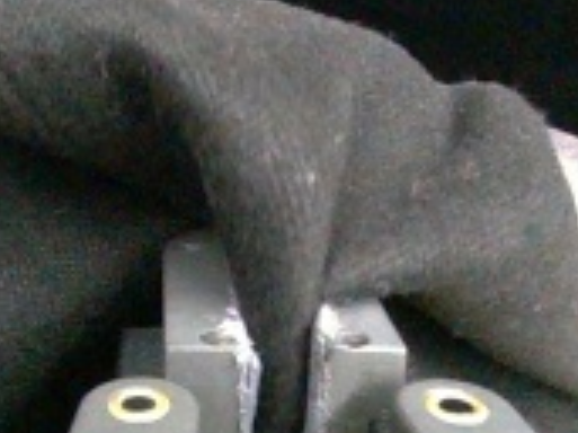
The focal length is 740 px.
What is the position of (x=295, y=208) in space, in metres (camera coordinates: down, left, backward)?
(-0.001, 0.000, -0.081)

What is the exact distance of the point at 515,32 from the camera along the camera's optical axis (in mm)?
1434

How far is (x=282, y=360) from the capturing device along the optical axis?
0.278ft

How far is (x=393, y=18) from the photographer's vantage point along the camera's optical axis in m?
1.533

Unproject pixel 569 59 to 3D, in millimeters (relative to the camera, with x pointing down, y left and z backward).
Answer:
(-284, -501, -1421)

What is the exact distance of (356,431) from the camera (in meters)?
0.083

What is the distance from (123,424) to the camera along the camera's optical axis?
0.067 meters

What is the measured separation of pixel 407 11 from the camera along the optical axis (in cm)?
150.3

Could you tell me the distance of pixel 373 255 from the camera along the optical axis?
0.295 ft

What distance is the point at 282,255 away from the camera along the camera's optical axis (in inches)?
3.21

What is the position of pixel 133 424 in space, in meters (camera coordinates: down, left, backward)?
(0.020, 0.015, -0.067)

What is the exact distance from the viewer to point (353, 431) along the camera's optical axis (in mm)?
83

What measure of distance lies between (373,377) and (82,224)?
0.145 ft
